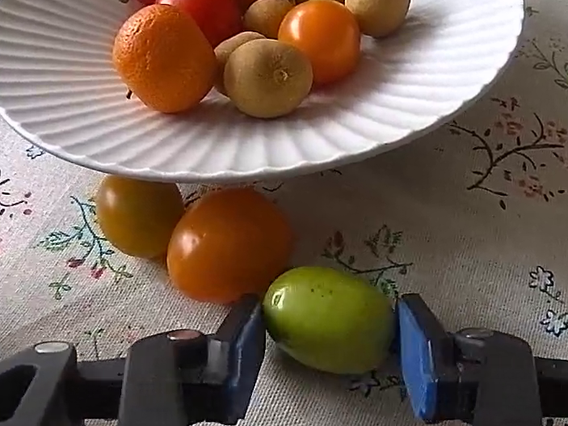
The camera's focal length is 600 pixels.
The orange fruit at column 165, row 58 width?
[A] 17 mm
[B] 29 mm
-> B
